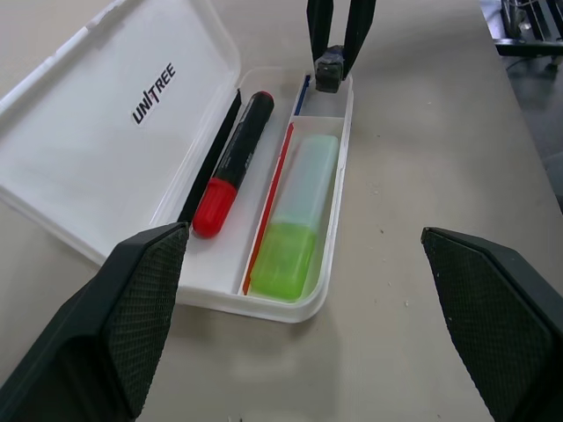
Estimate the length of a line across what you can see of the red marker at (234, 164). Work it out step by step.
Physical size ≈ 1.7 cm
Opposite edges: (221, 159), (245, 169)
Size in pixels = √((245 − 221)² + (169 − 159)²) = 26 px
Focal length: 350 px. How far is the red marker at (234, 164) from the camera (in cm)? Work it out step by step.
Depth = focal length × physical size ÷ size in pixels = 350 × 1.7 ÷ 26 = 22.9 cm
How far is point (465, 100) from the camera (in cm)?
25.2
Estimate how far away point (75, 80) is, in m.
0.158
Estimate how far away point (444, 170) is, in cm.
21.5
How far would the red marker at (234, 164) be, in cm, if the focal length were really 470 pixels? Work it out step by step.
Depth = focal length × physical size ÷ size in pixels = 470 × 1.7 ÷ 26 = 30.7 cm
